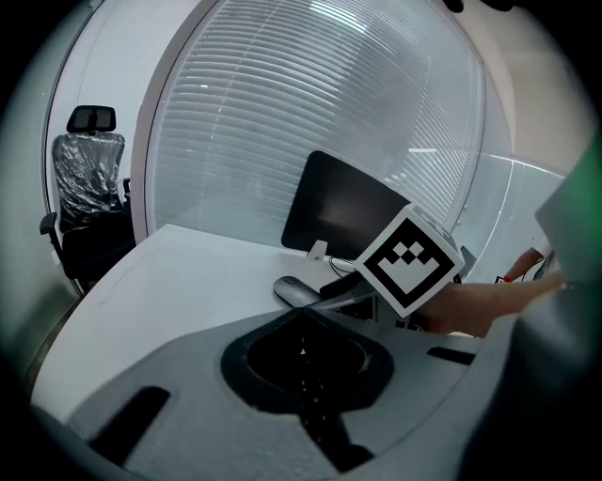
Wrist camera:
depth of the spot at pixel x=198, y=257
23.6 centimetres.
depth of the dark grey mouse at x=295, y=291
22.7 centimetres.
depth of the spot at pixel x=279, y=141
28.1 centimetres.
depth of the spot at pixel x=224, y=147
26.0 centimetres.
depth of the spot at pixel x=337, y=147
31.0 centimetres.
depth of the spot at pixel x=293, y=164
30.9 centimetres.
